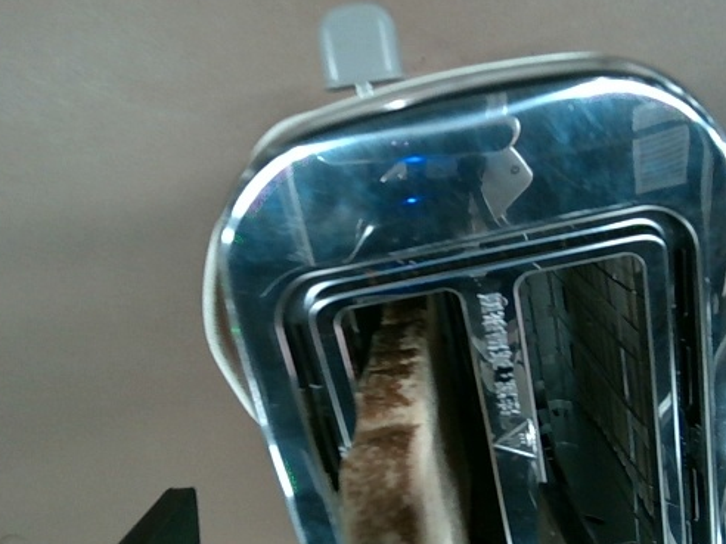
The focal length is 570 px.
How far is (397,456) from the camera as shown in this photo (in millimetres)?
149

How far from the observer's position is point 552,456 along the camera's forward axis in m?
0.186

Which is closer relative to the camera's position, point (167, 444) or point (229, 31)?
point (229, 31)

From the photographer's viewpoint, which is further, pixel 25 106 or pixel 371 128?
pixel 25 106

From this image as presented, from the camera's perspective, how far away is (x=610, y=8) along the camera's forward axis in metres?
0.301

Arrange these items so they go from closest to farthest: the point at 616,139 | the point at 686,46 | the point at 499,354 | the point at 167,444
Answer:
1. the point at 616,139
2. the point at 499,354
3. the point at 686,46
4. the point at 167,444

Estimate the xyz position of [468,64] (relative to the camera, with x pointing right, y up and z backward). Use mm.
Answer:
(59, 115, -314)

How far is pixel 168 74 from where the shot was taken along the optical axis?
0.328 meters

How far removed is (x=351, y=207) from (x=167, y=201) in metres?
0.223

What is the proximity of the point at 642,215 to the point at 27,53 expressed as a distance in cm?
33.4

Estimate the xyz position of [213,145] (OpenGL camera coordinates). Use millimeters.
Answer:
(-85, 73, -336)

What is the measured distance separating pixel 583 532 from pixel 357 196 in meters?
0.098

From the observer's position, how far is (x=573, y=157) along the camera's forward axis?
0.146 metres

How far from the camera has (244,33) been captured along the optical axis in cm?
31.8

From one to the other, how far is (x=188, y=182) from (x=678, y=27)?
0.949 ft

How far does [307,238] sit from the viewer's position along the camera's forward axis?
0.160 metres

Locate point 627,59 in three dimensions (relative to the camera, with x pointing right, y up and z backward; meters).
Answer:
(0.147, 0.118, -0.307)

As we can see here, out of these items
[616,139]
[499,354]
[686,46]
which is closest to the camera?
[616,139]

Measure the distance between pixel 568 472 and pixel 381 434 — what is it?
14.7cm

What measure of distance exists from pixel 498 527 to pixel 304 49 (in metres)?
0.258

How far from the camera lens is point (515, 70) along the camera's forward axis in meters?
0.153

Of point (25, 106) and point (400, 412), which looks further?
point (25, 106)

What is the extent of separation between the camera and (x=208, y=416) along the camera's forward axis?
38.7 cm
